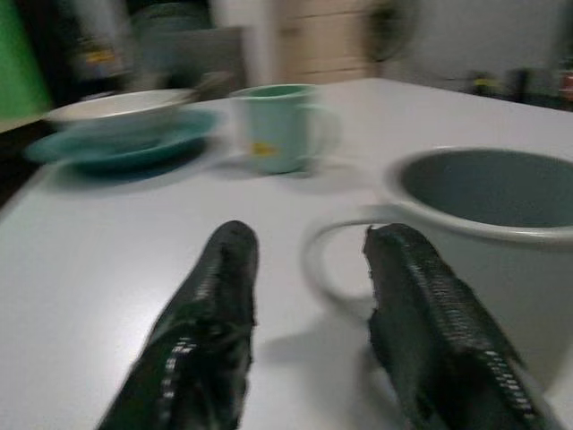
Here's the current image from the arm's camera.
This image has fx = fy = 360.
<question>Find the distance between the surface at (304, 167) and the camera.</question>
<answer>35.7 cm</answer>
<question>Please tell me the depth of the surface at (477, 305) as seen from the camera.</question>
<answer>6.4 cm</answer>
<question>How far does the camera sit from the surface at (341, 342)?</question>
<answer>16.0 cm</answer>
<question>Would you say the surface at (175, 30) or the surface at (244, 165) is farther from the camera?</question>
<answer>The surface at (175, 30)</answer>
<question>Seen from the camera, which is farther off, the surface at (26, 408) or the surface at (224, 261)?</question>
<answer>The surface at (26, 408)</answer>
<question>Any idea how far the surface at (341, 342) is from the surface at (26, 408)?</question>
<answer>13.4 cm</answer>
